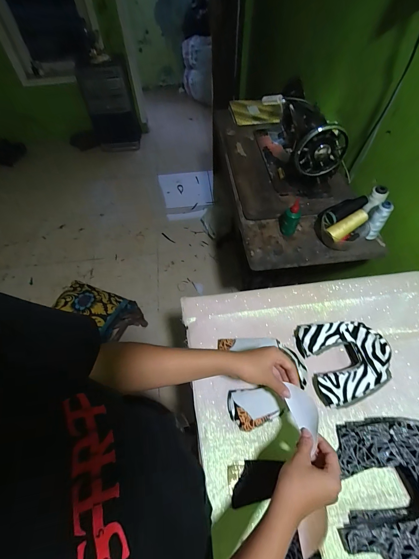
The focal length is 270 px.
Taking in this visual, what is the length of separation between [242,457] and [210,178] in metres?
1.986

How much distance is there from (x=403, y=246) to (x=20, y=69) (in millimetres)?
2628

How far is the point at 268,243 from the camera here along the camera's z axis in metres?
0.772

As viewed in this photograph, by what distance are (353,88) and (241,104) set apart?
0.427 metres

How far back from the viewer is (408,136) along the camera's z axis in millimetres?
707

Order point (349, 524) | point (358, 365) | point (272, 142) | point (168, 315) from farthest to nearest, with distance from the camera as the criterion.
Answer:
point (168, 315)
point (272, 142)
point (358, 365)
point (349, 524)

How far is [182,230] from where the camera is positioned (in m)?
1.843

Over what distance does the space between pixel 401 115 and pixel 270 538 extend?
0.923 meters

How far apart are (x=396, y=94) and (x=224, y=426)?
0.879m

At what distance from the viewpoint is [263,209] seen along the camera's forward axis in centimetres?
83.9

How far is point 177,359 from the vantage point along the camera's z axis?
0.412 meters

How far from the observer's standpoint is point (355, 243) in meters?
0.739

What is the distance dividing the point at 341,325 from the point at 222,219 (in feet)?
4.867

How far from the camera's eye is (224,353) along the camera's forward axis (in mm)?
428

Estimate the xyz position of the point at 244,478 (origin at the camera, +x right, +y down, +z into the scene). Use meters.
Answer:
(0.061, 0.343, 0.468)

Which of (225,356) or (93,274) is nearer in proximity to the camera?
(225,356)

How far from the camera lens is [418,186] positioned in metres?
0.694

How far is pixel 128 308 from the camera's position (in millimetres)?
1164

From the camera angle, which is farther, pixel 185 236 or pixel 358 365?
pixel 185 236

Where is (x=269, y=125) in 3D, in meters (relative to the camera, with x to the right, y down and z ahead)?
(0.234, -0.602, 1.065)

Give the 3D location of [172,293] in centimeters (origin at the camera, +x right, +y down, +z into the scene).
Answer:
(-21.3, 7.9, 156.5)

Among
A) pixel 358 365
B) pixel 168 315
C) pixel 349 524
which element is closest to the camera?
pixel 349 524

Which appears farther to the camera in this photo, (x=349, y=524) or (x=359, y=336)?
(x=359, y=336)
